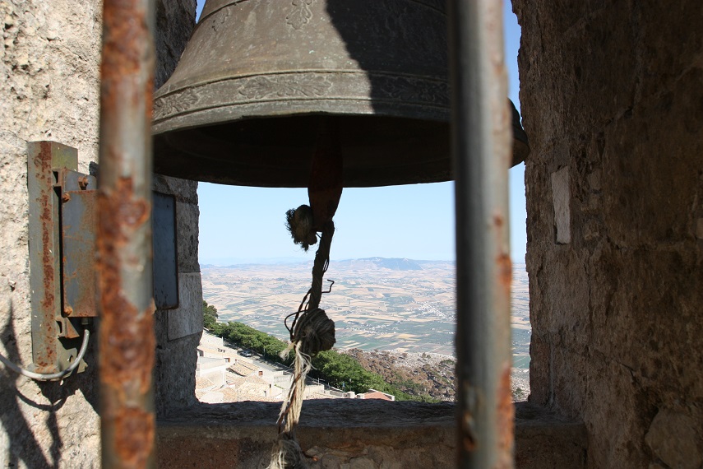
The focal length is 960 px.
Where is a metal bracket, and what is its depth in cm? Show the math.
Location: (58, 245)
Edges: (58, 143), (60, 370)
Size in the image = sqrt((60 - 58)**2 + (370 - 143)**2) = 227 px
Real size ~ 43.8 cm
Depth = focal length * real size / size in the image = 960 * 43.8 / 227 = 185.2 cm
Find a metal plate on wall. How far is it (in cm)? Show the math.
Location: (79, 252)
Edges: (79, 316), (82, 176)
Size in the image = sqrt((82 - 79)**2 + (316 - 176)**2) = 140 px
Real size ~ 27.1 cm
Depth = focal length * real size / size in the image = 960 * 27.1 / 140 = 185.8 cm
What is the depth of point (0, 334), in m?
1.75
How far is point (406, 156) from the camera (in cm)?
223.6
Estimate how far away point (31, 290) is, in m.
1.82
